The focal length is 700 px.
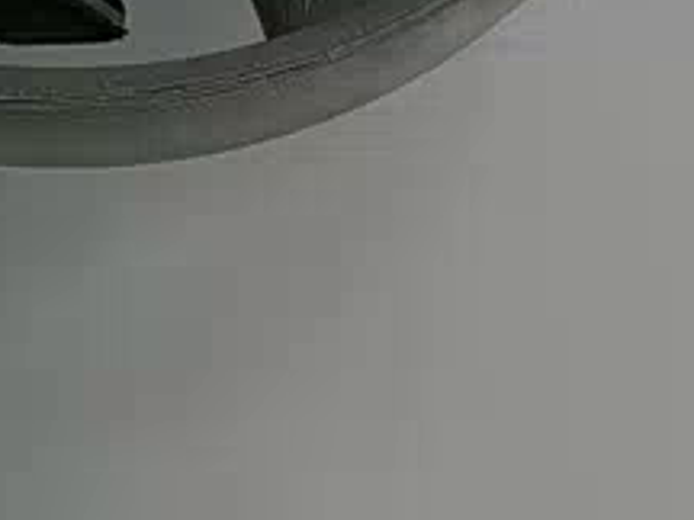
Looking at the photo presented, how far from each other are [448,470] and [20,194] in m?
0.162

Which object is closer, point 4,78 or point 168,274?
point 4,78

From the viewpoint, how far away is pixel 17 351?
23.3 cm

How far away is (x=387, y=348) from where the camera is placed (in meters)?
0.231

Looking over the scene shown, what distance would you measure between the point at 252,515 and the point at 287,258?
0.086m

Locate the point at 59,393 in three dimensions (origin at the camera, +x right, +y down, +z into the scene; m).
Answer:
(-0.089, 0.042, 0.233)

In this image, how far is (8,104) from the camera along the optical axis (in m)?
0.126

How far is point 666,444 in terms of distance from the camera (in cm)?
23.0

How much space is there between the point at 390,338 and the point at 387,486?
1.99 inches

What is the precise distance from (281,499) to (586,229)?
0.450ft

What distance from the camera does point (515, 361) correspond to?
230 mm

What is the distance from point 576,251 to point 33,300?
0.574ft

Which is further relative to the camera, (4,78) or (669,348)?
(669,348)

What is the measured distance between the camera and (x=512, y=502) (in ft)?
0.759

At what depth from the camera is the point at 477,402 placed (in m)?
0.231

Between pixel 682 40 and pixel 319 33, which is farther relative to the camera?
pixel 682 40

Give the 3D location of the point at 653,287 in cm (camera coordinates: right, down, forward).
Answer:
(10.7, 0.9, 22.9)

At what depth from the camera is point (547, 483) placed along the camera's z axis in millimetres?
231

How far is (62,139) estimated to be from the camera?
0.133 m

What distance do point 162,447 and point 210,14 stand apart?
0.139 m

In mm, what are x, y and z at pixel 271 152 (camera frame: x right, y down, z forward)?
(-23, -34, 231)
